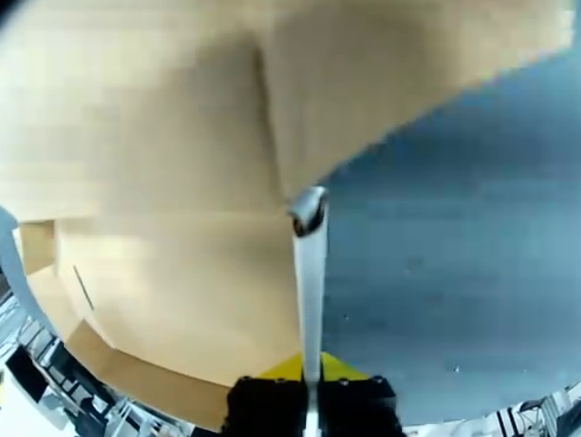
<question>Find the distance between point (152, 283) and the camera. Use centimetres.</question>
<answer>12.3 cm.</answer>
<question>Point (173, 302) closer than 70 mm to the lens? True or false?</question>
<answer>False.</answer>
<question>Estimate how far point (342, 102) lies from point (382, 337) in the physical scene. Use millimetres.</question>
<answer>116 mm.</answer>
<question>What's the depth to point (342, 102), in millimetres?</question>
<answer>79 mm.</answer>
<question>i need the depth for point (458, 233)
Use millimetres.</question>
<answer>93 mm.</answer>
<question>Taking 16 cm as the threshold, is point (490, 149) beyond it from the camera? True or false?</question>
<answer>False.</answer>
